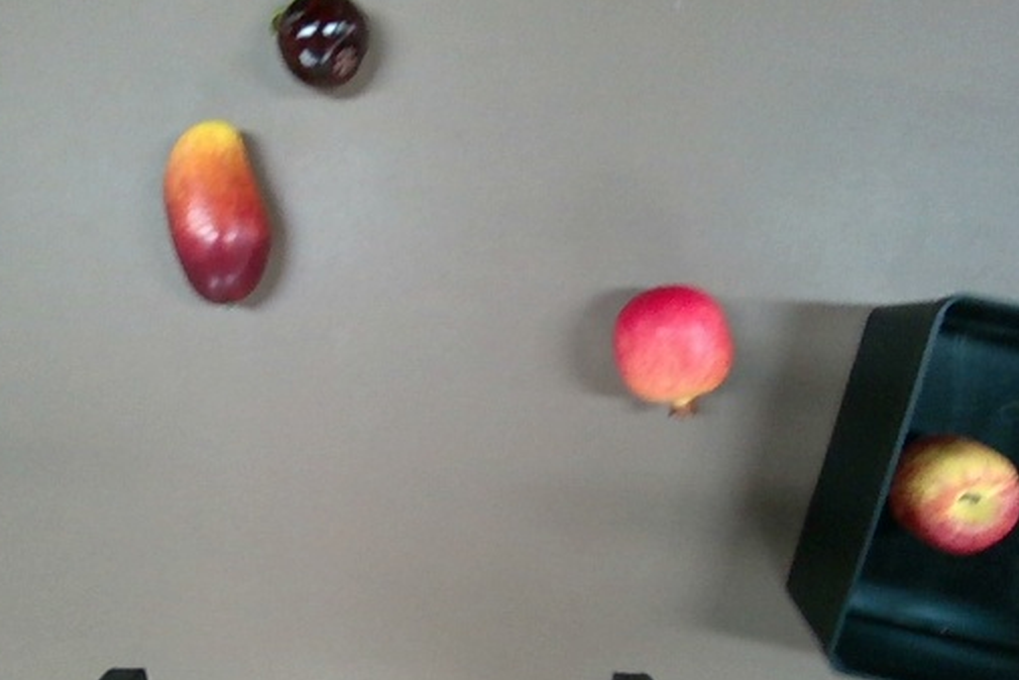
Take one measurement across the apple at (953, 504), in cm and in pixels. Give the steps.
Actual size ≈ 7.2 cm
Edges: (935, 548), (980, 444)
Size in the image = √((980 − 935)² + (548 − 444)²) = 113 px
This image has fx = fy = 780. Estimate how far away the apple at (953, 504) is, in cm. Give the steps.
Distance from the camera = focal length × actual size ÷ size in the image = 780 × 7.2 ÷ 113 = 49.7 cm
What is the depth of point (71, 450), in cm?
61.1
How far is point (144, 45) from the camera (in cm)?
54.8
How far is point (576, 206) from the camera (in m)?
0.544
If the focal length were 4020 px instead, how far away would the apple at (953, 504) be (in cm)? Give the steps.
Distance from the camera = focal length × actual size ÷ size in the image = 4020 × 7.2 ÷ 113 = 256.1 cm
